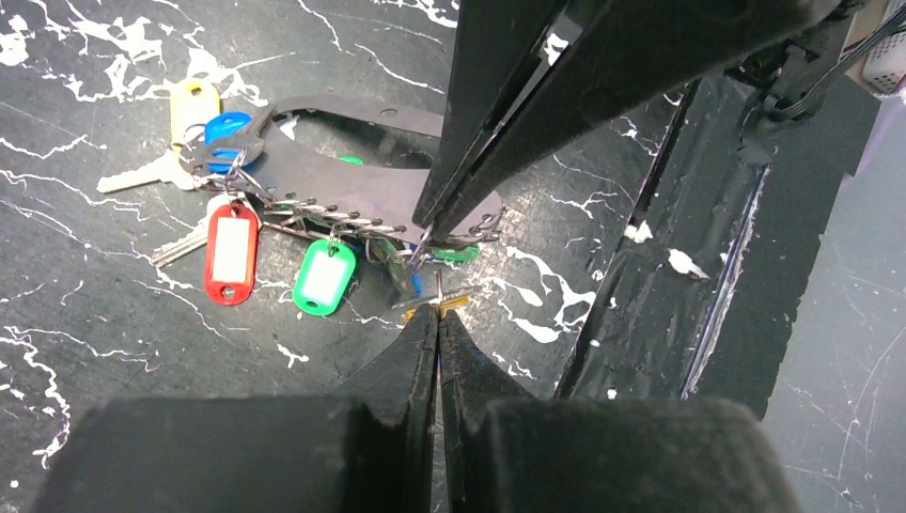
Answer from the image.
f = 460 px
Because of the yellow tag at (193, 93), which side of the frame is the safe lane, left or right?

right

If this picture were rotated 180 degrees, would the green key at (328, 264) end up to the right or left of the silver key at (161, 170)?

left

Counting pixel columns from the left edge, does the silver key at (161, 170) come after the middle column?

no

